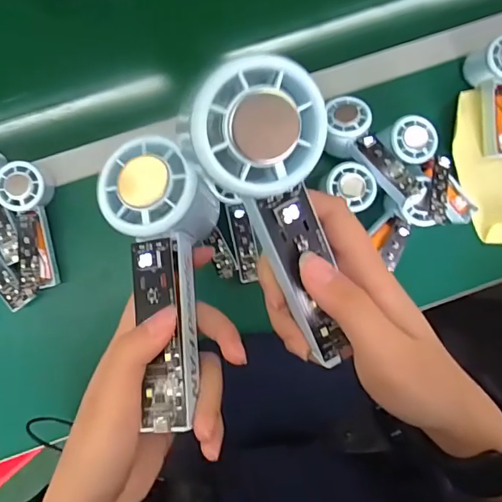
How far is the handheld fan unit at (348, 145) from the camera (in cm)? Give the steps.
Edge pixels: (329, 100), (401, 206)
Real size ≈ 15.6 cm
Size in pixels = √((401 - 329)² + (206 - 100)²) = 128 px
Focal length ≈ 450 px
Depth = focal length × real size / size in pixels = 450 × 15.6 / 128 = 54.8 cm
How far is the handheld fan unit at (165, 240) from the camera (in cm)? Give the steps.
Edge pixels: (133, 140), (189, 430)
Real size ≈ 16.5 cm
Size in pixels = √((189 - 133)² + (430 - 140)²) = 295 px
Depth = focal length × real size / size in pixels = 450 × 16.5 / 295 = 25.2 cm
